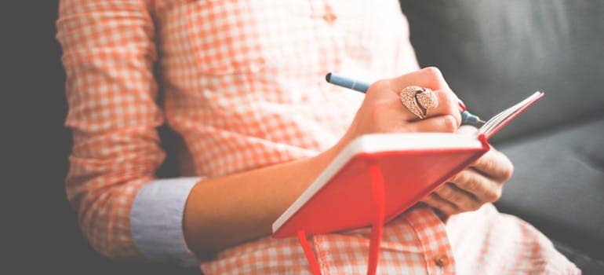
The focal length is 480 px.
[request] What's the real length of the pen near column 365, row 86, longest dimension? Round it.
[reply] I make the pen near column 365, row 86 about 0.14m.
[request] How wide does the pen near column 365, row 86 measure? Round it.
[reply] Around 0.01m across.
[request] What's the physical length of the notebook cover near column 398, row 184? Round it.
[reply] Around 0.21m long.
[request] How wide does the gold ring near column 419, row 100 measure? Round it.
[reply] About 0.02m.
[request] Is the pen near column 365, row 86 or is the notebook cover near column 398, row 184 the farther one from the camera?
[reply] The pen.
[request] What's the 3D distance the rolled-up cuff near column 162, row 221 to the gold ring near column 419, row 100? Round it.
[reply] It's about 0.27m.
